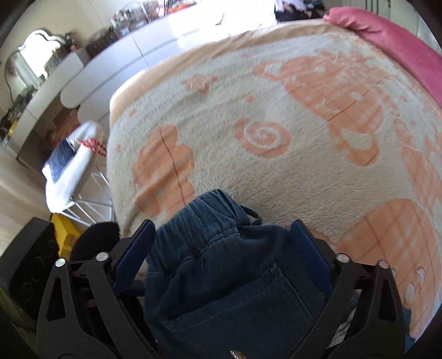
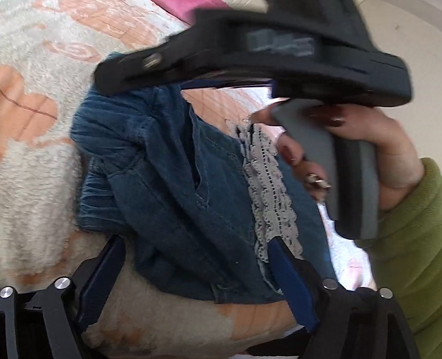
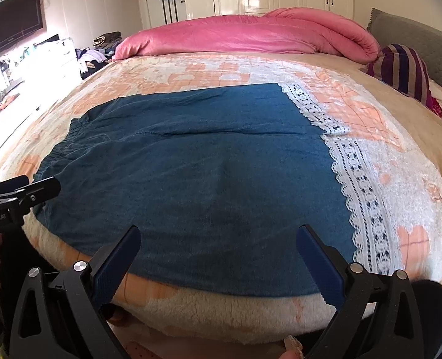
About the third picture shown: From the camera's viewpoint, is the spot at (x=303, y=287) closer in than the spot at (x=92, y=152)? Yep.
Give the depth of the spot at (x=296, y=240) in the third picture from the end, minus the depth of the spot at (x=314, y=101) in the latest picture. -0.238 metres.
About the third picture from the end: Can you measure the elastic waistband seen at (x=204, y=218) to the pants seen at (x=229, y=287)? 0.051 metres.
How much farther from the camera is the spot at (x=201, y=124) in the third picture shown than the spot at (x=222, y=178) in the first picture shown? 0.083 metres.
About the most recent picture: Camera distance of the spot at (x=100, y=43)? 1.483 metres.
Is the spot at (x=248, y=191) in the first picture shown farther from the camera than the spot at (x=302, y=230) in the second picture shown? Nope.
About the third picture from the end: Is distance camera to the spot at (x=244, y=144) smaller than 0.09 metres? Nope.
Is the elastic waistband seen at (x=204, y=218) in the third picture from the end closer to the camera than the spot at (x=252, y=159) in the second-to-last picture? Yep.
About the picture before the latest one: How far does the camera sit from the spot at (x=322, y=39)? 0.061 metres.
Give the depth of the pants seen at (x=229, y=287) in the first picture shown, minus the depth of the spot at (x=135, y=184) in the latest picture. -0.109 metres.
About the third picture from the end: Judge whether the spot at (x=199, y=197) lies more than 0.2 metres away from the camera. Nope.
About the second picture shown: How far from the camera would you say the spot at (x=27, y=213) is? 0.075 metres.
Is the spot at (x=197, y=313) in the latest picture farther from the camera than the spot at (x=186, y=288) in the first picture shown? Yep.
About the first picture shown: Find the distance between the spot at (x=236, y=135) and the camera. 0.202 metres.
